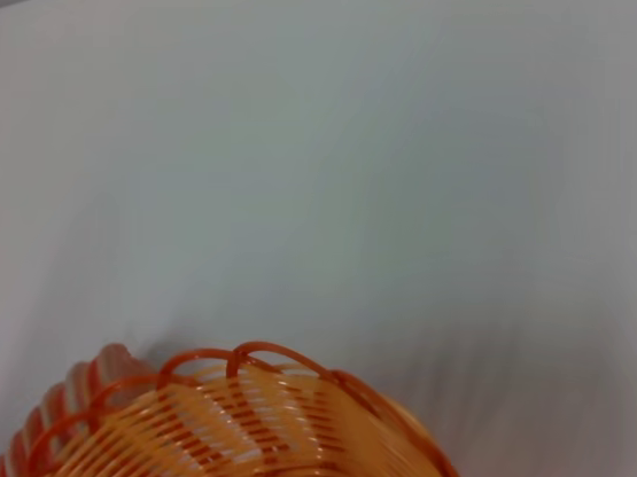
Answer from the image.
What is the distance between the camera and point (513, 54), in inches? About 12.2 inches.
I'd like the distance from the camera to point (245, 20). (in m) About 0.431 metres.
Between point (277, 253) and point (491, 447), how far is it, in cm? About 14.2 centimetres.
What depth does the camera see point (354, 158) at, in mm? About 342 millimetres.
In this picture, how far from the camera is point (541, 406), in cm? About 25.1 centimetres.
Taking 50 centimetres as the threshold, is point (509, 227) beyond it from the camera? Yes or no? No.
